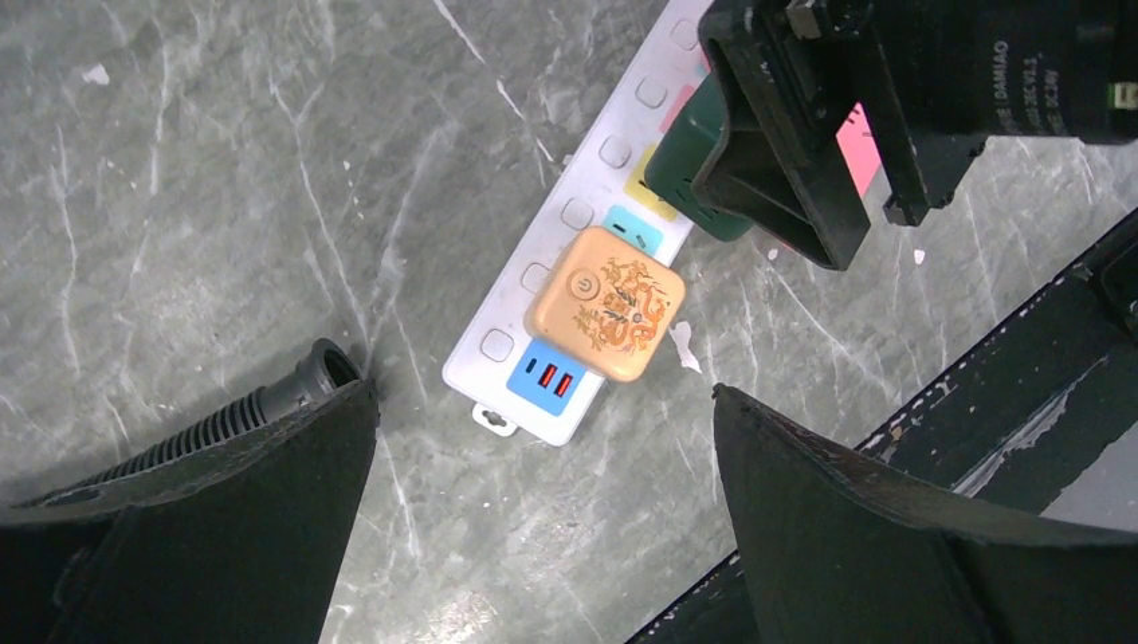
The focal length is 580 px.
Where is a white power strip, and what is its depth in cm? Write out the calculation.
Position in the image: (599, 197)
Endpoints: (553, 188), (673, 259)
Size in pixels = √((673 − 553)² + (259 − 188)²) = 139 px
True size ≈ 7.8 cm
Distance = focal length × true size / size in pixels = 580 × 7.8 / 139 = 32.5 cm
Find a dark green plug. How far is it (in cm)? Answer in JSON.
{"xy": [685, 148], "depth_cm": 25.0}
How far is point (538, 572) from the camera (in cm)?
33.8
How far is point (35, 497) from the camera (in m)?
0.297
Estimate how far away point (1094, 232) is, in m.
0.411
